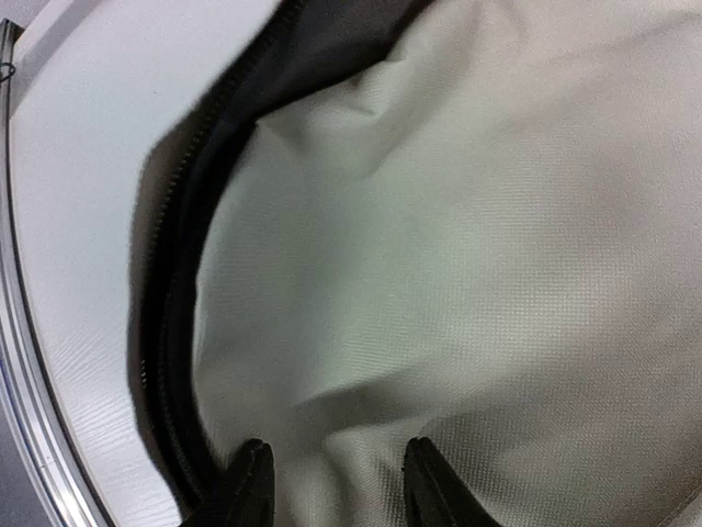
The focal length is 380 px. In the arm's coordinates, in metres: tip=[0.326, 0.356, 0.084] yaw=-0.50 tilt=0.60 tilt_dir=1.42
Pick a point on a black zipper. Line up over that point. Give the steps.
Black zipper: at (170, 253)
Where the gripper would land: (387, 388)
Error right in the image ≈ -0.132 m
Error up in the image ≈ 0.070 m
Image right, in the arm's axes = (cos(yaw), sin(yaw)) = (cos(-0.50), sin(-0.50)) = (0.878, -0.479)
Image up, in the arm's axes = (-sin(yaw), cos(yaw)) = (0.479, 0.878)
Move = error right * image right + error up * image up = -0.132 * (0.878, -0.479) + 0.070 * (0.479, 0.878) = (-0.082, 0.125) m
Target = tip + move = (0.326, 0.356) + (-0.082, 0.125) = (0.244, 0.481) m
Length of the move = sqrt((-0.082)^2 + 0.125^2) = 0.149 m
Lined up before moving (within 0.02 m)? 0.149 >= 0.02, so no
